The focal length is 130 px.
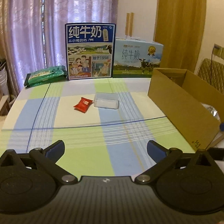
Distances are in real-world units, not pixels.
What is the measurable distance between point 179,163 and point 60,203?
0.081 meters

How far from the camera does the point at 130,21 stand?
2.920ft

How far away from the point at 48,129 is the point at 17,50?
1395 mm

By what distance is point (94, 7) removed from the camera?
3.519ft

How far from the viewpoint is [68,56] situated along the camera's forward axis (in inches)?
20.48

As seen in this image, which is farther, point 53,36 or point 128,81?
point 53,36

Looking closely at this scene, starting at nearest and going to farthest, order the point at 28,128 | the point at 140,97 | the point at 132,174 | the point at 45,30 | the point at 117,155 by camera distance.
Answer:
1. the point at 132,174
2. the point at 117,155
3. the point at 28,128
4. the point at 140,97
5. the point at 45,30

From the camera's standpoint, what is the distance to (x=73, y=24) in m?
0.433

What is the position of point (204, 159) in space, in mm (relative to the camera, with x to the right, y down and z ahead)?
(67, 35, 71)

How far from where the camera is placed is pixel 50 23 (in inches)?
41.01

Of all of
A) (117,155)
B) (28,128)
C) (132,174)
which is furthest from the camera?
(28,128)

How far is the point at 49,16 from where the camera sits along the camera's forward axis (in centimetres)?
98.9

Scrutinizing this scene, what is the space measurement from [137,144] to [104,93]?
0.870 feet

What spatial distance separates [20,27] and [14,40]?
17.0 cm

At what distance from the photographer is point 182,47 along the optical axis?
0.768 m

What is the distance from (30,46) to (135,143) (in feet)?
4.985

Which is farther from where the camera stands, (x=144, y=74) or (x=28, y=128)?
(x=144, y=74)

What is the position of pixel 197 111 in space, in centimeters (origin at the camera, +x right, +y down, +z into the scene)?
(23.5, -0.1, 29.9)

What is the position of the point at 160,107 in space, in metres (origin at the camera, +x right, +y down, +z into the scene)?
(0.184, -0.018, 0.468)

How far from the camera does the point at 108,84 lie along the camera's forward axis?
58.9 cm

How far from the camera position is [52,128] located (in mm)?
353

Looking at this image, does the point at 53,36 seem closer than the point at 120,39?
No

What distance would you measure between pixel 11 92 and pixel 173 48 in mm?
1800
